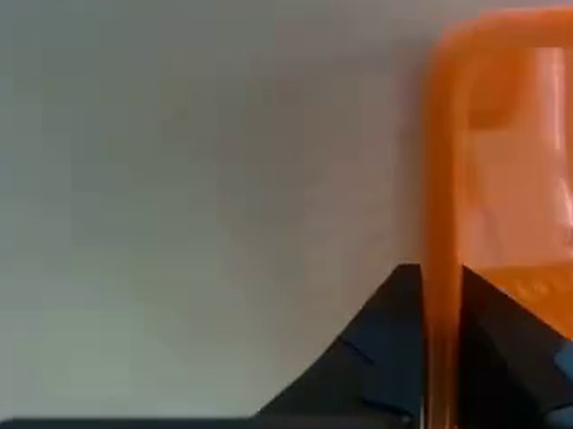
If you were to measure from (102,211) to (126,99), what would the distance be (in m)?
0.021

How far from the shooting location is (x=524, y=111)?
121mm

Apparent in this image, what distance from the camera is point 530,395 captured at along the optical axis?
6.3cm

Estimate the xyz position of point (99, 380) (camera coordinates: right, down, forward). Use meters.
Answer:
(-0.036, 0.033, 0.126)

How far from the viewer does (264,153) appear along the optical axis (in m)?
0.114

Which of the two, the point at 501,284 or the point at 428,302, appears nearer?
the point at 428,302

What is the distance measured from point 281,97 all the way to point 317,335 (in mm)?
54

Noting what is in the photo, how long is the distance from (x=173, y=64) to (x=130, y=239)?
0.033 meters

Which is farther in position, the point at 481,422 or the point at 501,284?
the point at 501,284

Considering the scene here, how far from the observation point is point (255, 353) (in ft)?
0.429

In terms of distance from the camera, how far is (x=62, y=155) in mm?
107

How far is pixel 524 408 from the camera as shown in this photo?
0.064 meters

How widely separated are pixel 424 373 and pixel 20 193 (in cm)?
7.5

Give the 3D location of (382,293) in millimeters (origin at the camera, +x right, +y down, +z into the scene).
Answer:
(15, 12, 90)

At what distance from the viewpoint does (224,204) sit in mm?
116

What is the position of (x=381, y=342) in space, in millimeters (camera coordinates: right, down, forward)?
(12, 16, 73)

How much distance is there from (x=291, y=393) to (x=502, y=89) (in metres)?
0.084

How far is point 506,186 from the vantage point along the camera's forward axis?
0.412ft

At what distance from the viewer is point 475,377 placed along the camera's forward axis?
0.084m

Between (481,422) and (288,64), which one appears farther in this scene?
(288,64)

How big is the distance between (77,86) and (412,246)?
7.3 cm

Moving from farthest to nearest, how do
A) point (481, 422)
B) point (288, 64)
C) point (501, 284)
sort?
point (501, 284)
point (288, 64)
point (481, 422)

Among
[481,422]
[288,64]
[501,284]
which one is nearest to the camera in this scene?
[481,422]
